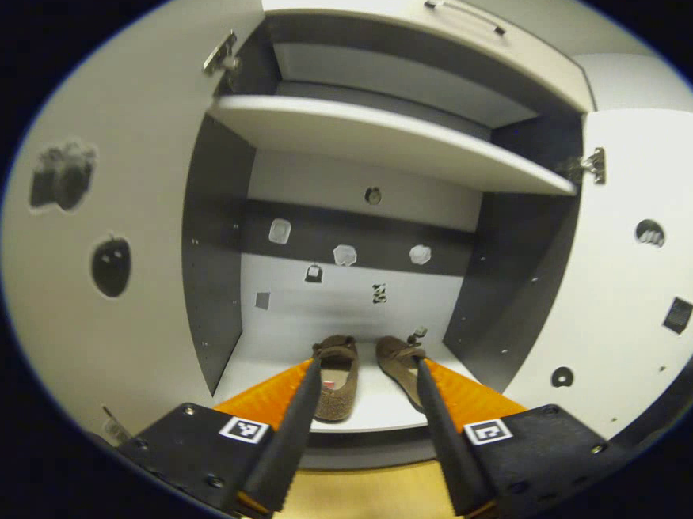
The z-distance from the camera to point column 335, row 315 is 0.527m.
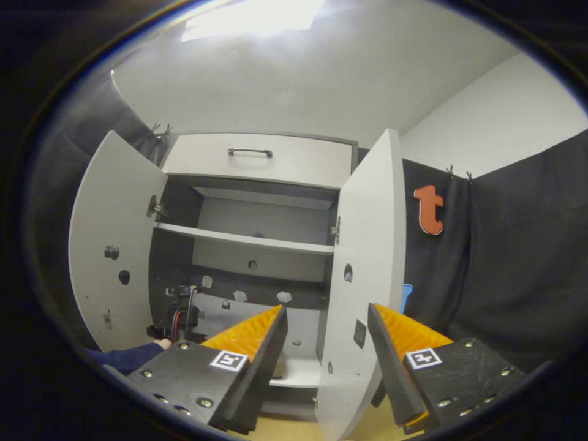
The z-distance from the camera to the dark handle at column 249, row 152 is 0.472m.
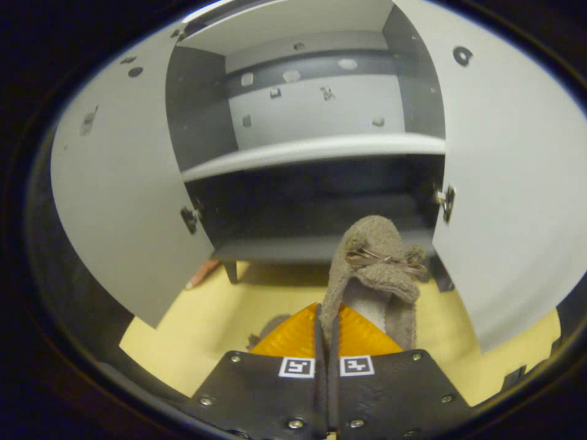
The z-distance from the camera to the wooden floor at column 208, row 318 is 0.380m.
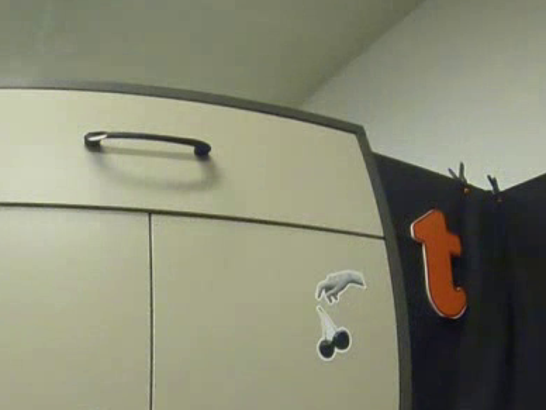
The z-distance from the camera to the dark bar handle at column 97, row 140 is 0.374m.
